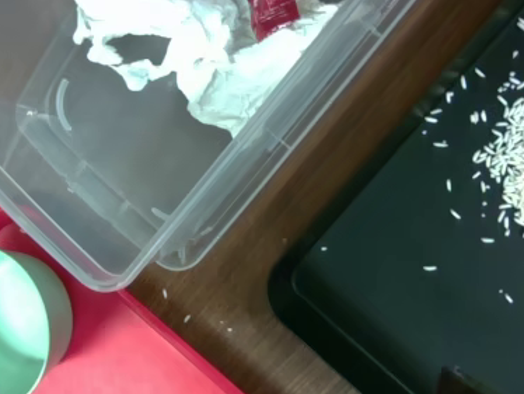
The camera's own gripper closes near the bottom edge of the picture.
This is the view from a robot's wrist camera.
- Is the red wrapper left or right of the robot hand?
- From the hand's current position, the red wrapper is to the right.
- I'm aiming for the black tray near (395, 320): left or right from here?
- The black tray lies to the gripper's right.
- Does the hand have to go higher or lower in its camera image to point at the red wrapper?
- For the fingers to point right at the red wrapper, the wrist-cam view says move up.
- please estimate depth for the red wrapper
Use cm.
- The red wrapper appears at a camera distance of 25.7 centimeters.
- If we only count the gripper's forward direction, how far is the black tray from the fingertips (cm)?
- For the fingertips to be even with the black tray, the arm must advance 15.8 centimeters.
